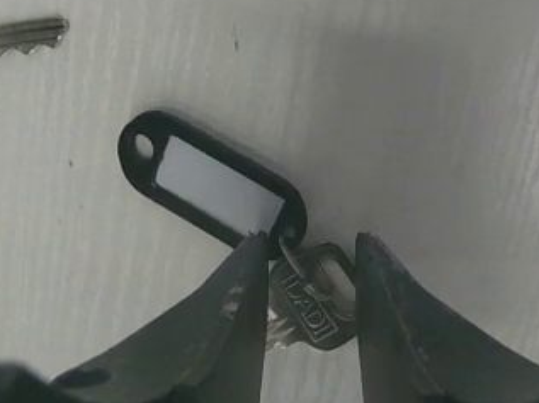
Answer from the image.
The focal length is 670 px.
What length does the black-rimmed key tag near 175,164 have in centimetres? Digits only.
4.9

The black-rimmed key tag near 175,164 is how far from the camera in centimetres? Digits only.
15.6

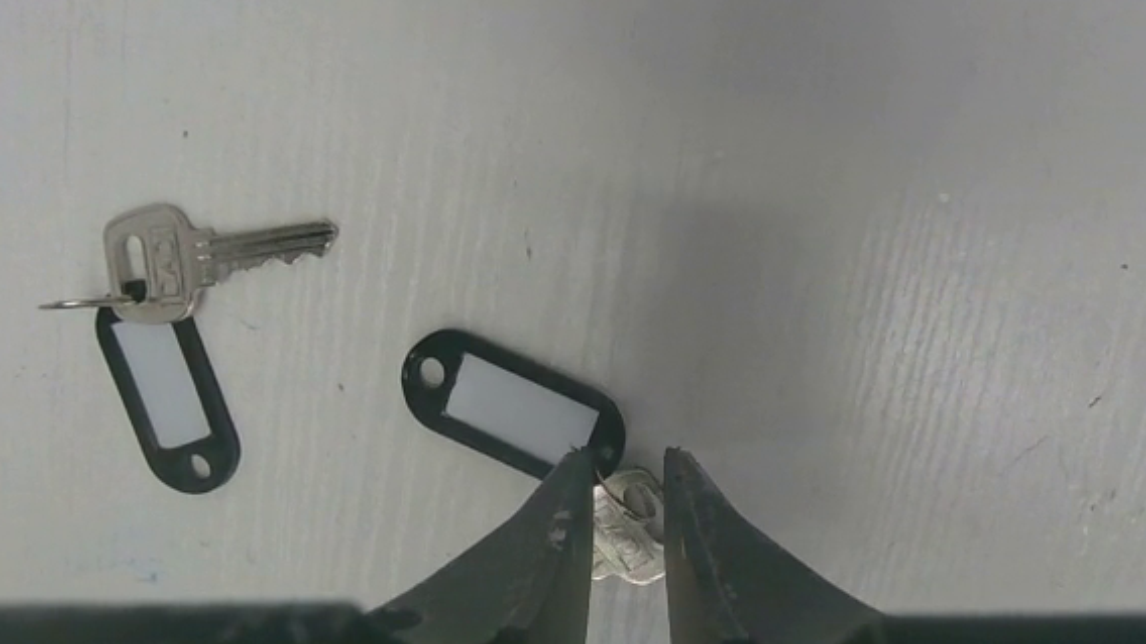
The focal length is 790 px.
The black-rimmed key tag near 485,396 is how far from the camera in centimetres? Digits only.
16.3

